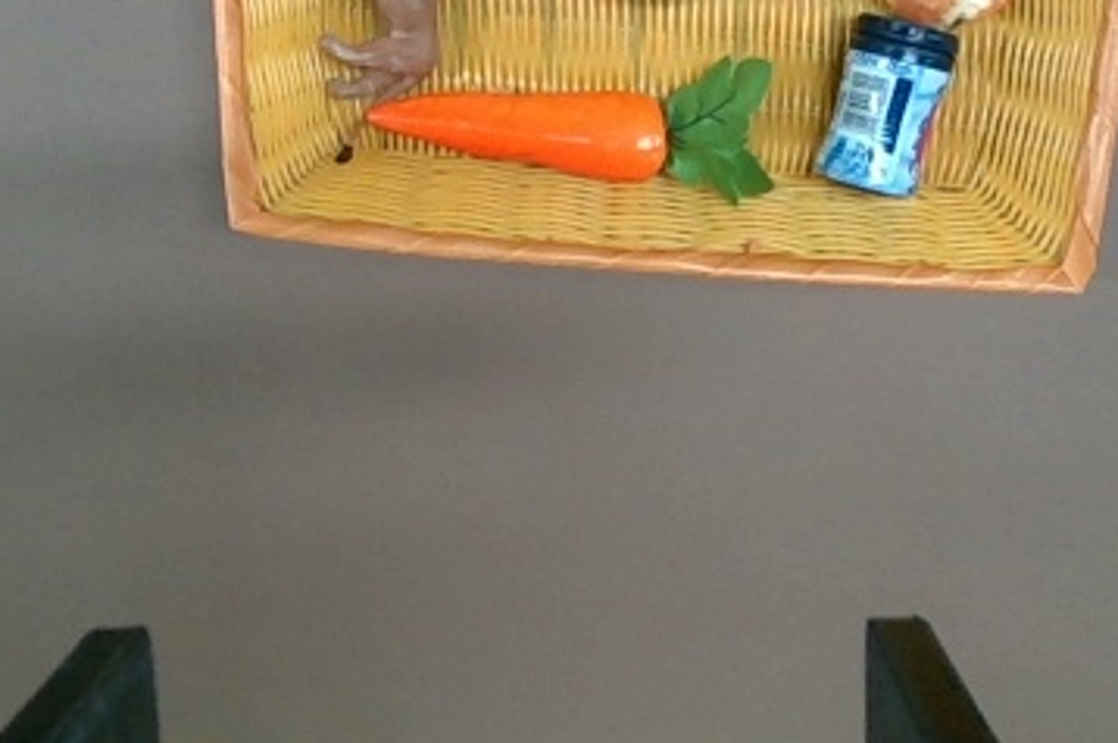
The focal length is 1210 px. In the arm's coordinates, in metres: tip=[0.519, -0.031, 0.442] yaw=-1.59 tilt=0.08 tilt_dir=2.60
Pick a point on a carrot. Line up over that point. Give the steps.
Carrot: pixel (610, 135)
Spot straight below the gripper: (596, 168)
Error right in the picture ≈ 0.007 m
Error up in the picture ≈ 0.015 m
Picture right, in the arm's axes = (cos(yaw), sin(yaw)) = (cos(-1.59), sin(-1.59)) = (-0.019, -1.000)
Picture up, in the arm's axes = (-sin(yaw), cos(yaw)) = (1.000, -0.019)
Move = error right · picture right + error up · picture up = 0.007 · (-0.019, -1.000) + 0.015 · (1.000, -0.019) = (0.015, -0.007) m
Target = tip + move = (0.519, -0.031) + (0.015, -0.007) = (0.534, -0.038) m
Length of the move = √(0.015² + (-0.007)²) = 0.017 m
Already lined up (within 0.02 m)? 0.017 < 0.02, so yes
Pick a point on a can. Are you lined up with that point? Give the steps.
Can: pixel (894, 63)
Spot straight below the gripper: (596, 168)
Error right in the picture ≈ 0.135 m
Error up in the picture ≈ 0.048 m
Picture right, in the arm's axes = (cos(yaw), sin(yaw)) = (cos(-1.59), sin(-1.59)) = (-0.019, -1.000)
Picture up, in the arm's axes = (-sin(yaw), cos(yaw)) = (1.000, -0.019)
Move = error right · picture right + error up · picture up = 0.135 · (-0.019, -1.000) + 0.048 · (1.000, -0.019) = (0.045, -0.136) m
Target = tip + move = (0.519, -0.031) + (0.045, -0.136) = (0.564, -0.167) m
Length of the move = √(0.045² + (-0.136)²) = 0.143 m
Lined up (within 0.02 m)? 0.143 ≥ 0.02, so no
